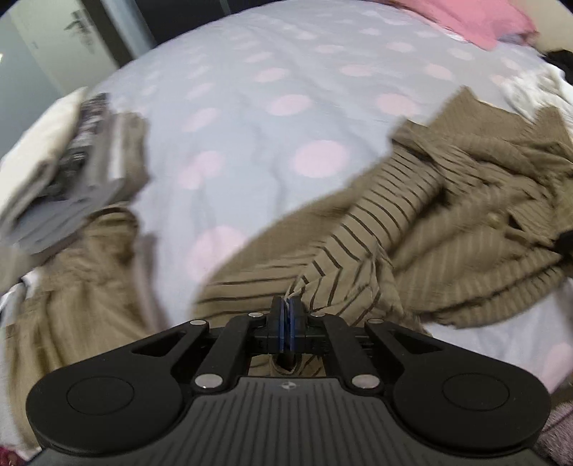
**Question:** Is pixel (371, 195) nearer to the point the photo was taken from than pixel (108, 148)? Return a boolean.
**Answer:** True

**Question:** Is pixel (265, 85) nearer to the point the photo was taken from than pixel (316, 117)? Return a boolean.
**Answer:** False

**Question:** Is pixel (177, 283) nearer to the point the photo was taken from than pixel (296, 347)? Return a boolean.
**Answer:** False

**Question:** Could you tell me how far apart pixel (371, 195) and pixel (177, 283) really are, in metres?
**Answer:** 0.23m.

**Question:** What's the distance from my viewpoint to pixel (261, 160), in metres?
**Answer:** 0.35m.

